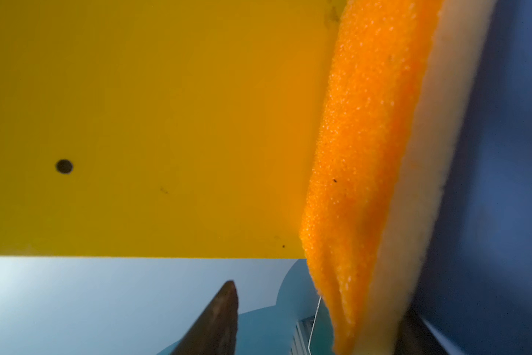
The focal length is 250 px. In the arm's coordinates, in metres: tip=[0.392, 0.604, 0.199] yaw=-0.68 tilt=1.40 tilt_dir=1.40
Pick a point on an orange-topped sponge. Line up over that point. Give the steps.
Orange-topped sponge: pixel (416, 13)
Where the gripper would land: (323, 291)
Error right in the picture ~ 0.074 m
Error up in the picture ~ 0.060 m
Picture right, in the arm's axes = (cos(yaw), sin(yaw)) = (cos(-0.68), sin(-0.68)) = (0.778, -0.629)
Picture up, in the arm's axes = (-sin(yaw), cos(yaw)) = (0.629, 0.778)
Move = error right * picture right + error up * picture up = 0.074 * (0.778, -0.629) + 0.060 * (0.629, 0.778) = (0.095, 0.000) m
New position = tip + move = (0.392, 0.604) + (0.095, 0.000) = (0.487, 0.604) m
Distance to move = sqrt(0.095**2 + 0.000**2) = 0.095 m
Lined up to begin with (within 0.02 m)? 0.095 >= 0.02, so no
